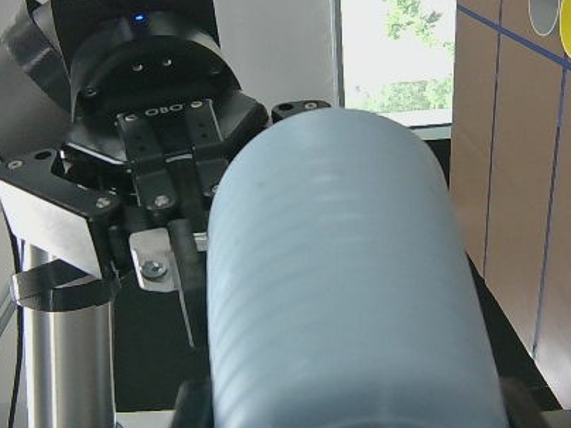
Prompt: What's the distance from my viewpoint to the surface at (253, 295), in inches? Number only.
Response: 5.1

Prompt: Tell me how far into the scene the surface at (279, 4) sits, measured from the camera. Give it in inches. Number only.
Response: 94.6

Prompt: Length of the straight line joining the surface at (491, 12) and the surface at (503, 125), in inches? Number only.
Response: 7.5

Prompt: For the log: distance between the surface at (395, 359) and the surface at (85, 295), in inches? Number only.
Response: 18.5

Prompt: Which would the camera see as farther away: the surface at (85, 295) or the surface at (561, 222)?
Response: surface at (561, 222)

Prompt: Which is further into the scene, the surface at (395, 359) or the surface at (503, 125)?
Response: surface at (503, 125)

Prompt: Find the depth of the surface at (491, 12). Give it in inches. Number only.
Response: 41.8

